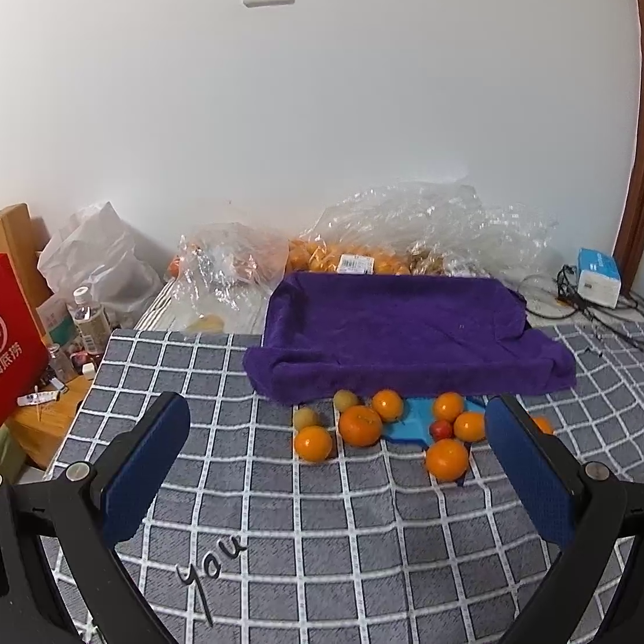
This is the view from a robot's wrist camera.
Is the width of the large orange at (358, 426) smaller than 7.5 cm?

yes

With the grey checked cover at (358, 548) as the destination, does the purple towel at (364, 334) travel closer to the camera or farther from the camera?

closer

Does moving the large orange at (358, 426) to where the purple towel at (364, 334) is mean moving it farther from the camera or closer to the camera?

farther

If the robot picked up the grey checked cover at (358, 548) and carried it over to the large orange at (358, 426), would it move up or down in the image?

up

vertically in the picture, does the grey checked cover at (358, 548) go down or up to reach the purple towel at (364, 334)?

up

